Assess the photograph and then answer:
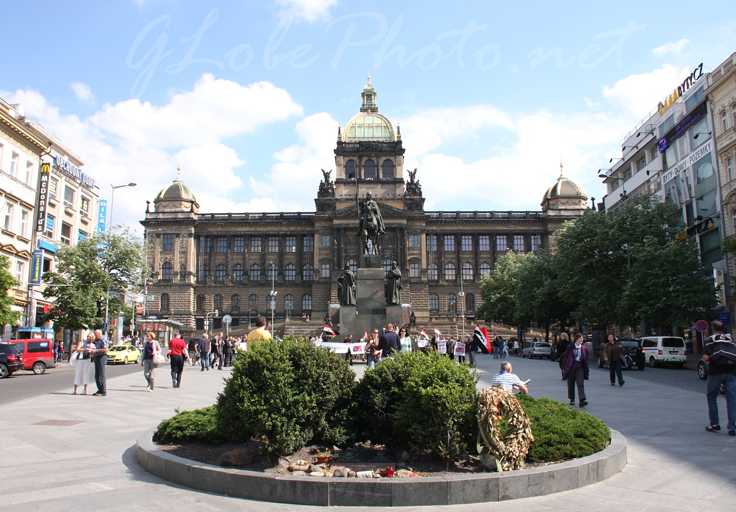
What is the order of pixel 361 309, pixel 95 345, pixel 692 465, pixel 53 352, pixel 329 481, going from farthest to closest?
pixel 53 352, pixel 361 309, pixel 95 345, pixel 692 465, pixel 329 481

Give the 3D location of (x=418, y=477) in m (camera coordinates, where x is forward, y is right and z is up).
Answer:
(6.72, 0.58, -2.53)

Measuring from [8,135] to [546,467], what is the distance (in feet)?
153

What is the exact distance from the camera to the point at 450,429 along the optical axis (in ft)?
23.6

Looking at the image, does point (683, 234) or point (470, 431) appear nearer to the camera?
point (470, 431)

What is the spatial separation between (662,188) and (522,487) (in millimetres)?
50114

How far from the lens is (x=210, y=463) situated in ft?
25.0

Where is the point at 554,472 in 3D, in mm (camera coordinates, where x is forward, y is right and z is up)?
(6984, 2205, -2560)

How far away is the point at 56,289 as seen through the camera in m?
45.3

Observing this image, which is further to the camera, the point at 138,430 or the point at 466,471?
the point at 138,430

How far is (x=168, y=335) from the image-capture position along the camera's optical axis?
73.3 metres

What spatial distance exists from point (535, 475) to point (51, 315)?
46161 millimetres

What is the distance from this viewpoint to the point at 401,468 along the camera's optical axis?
737cm

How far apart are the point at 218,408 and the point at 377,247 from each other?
22.0 m

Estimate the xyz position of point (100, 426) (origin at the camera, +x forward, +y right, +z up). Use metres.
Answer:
(12.16, -5.52, -3.51)

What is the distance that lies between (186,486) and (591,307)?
130 ft

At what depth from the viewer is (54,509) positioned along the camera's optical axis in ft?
21.4

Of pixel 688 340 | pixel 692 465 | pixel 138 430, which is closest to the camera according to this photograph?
pixel 692 465

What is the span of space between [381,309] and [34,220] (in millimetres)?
34066

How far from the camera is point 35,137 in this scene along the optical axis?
1795 inches

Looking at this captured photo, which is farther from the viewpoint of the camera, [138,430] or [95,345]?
[95,345]

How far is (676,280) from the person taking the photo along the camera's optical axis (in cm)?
3669

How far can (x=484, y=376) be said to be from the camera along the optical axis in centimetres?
2461
